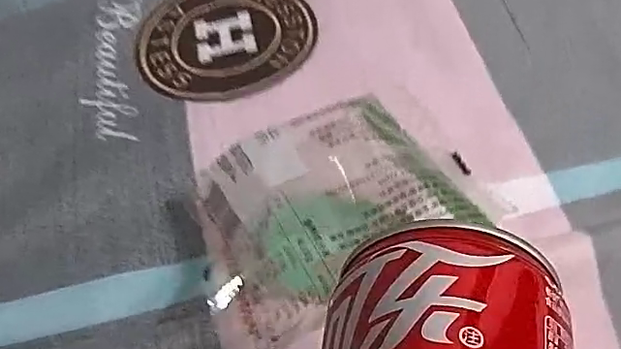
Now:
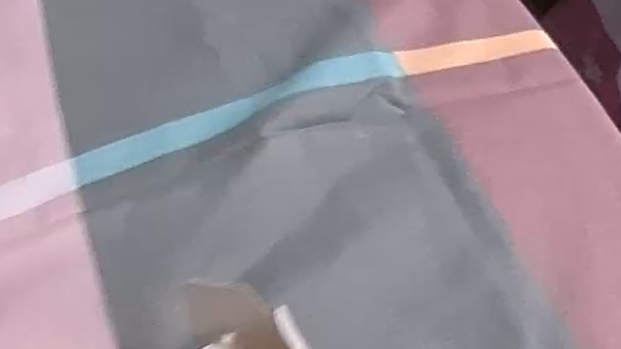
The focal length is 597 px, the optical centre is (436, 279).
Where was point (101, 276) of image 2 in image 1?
[605, 295]
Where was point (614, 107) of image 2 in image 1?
out of view
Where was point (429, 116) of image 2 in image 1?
out of view
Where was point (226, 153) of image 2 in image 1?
out of view
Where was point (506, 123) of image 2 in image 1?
out of view
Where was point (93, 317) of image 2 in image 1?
[605, 333]
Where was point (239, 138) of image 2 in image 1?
out of view
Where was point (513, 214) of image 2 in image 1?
out of view
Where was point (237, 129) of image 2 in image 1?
out of view
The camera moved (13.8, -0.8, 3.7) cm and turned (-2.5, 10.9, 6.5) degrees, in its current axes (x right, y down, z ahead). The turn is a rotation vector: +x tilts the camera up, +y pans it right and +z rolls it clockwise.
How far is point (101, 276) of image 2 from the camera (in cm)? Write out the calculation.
In image 1: (605, 295)
Lens distortion: too large to triangulate
Depth ≈ 18.6 cm
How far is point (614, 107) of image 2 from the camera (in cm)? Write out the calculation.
In image 1: out of view, so can't triangulate
Depth ≈ 64.8 cm
